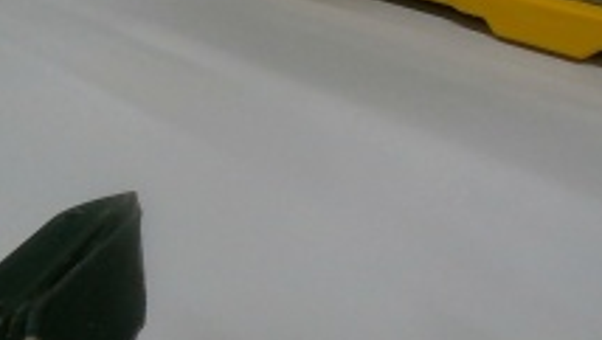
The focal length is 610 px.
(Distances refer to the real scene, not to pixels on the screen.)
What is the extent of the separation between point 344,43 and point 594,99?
0.451 feet

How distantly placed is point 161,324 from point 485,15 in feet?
0.805

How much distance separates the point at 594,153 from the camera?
10.32 inches

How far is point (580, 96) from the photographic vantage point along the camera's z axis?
0.297 meters

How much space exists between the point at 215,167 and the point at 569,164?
154 millimetres

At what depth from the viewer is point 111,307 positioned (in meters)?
0.083

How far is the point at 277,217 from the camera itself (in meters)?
0.245

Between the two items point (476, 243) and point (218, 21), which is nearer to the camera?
point (476, 243)

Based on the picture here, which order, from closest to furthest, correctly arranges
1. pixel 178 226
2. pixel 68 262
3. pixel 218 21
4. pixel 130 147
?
pixel 68 262
pixel 178 226
pixel 130 147
pixel 218 21

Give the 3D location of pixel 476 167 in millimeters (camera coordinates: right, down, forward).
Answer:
(76, -1, 261)

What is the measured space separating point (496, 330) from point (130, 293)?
5.62 inches

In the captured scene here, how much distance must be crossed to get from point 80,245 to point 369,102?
24.0 centimetres

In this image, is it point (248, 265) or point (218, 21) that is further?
point (218, 21)

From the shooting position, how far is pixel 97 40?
14.87 inches

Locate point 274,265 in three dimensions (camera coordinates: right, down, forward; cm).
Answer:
(-1.0, 3.5, 22.5)

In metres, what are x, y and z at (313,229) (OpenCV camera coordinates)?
(0.005, 0.023, 0.239)

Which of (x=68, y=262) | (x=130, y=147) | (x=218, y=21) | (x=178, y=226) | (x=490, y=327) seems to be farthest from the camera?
(x=218, y=21)

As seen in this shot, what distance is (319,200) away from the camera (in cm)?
25.1

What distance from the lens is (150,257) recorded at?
23.2 centimetres

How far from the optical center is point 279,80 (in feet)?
1.074

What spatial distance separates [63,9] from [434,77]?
255 millimetres

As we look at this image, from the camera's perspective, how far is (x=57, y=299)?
0.229 ft

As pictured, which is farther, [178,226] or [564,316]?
[178,226]
